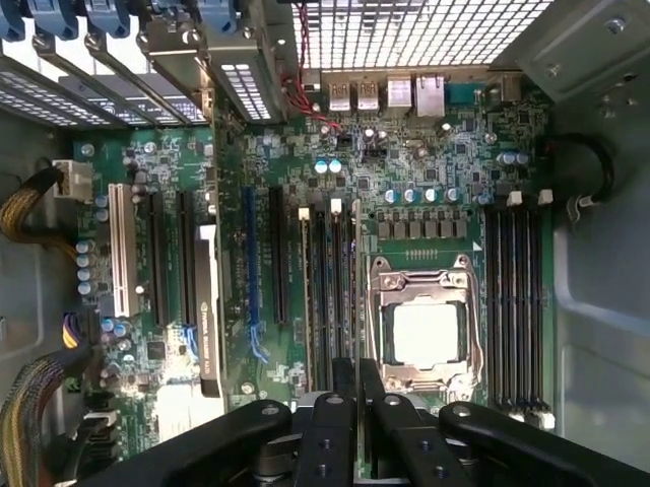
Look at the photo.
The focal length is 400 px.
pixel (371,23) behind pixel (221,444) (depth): 93mm
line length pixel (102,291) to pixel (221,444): 223mm
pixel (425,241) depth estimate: 270mm
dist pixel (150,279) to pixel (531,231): 255mm
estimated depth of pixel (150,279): 261mm
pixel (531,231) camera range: 268mm
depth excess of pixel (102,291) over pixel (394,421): 171mm
